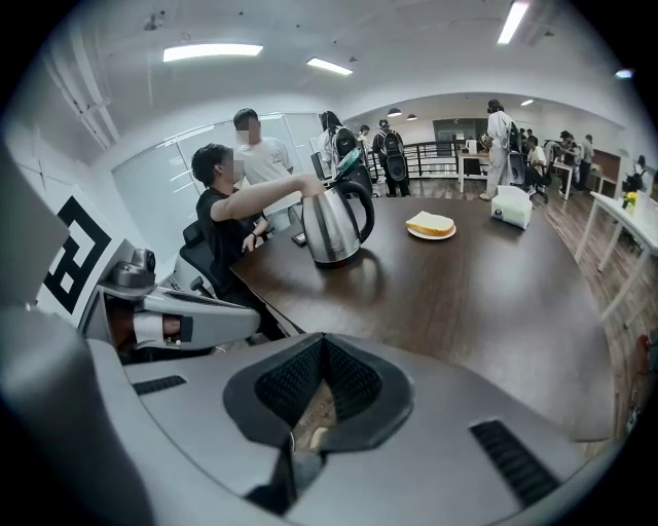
Give me the depth of the surface at [212, 160]. Tell me briefly.
Answer: Depth: 58.5 centimetres.
Say the depth of the plate seen at [444, 235]. Tell me briefly.
Answer: 38.4 centimetres from the camera.
does the surface at [320, 168] sit closer to the lens than the surface at [345, 218] does
Answer yes or no.
Answer: no
Is the surface at [315, 263] more distant from the camera than 40 centimetres? Answer yes or no.
Answer: yes
Estimate the camera's range to the surface at [283, 353]. Tell me briefly.
Answer: 7.3 centimetres.
